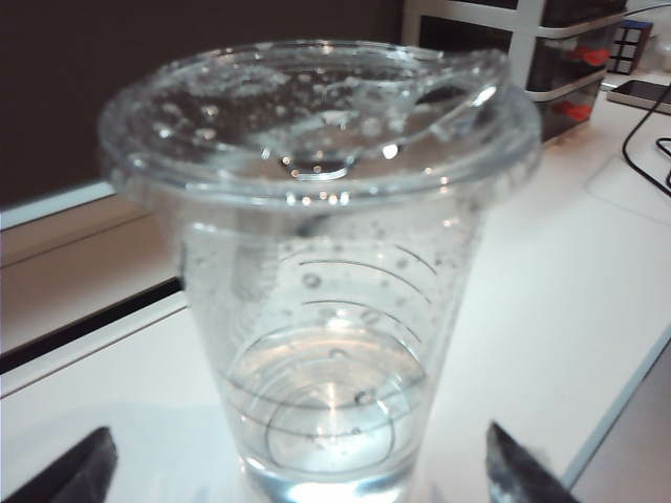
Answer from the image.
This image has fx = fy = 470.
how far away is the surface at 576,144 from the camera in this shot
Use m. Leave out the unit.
0.461
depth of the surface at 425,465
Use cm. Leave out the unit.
19.1
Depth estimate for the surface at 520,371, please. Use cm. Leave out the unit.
23.1
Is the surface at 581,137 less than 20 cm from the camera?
no
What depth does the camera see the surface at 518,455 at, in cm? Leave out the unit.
8.5
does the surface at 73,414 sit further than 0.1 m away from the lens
yes
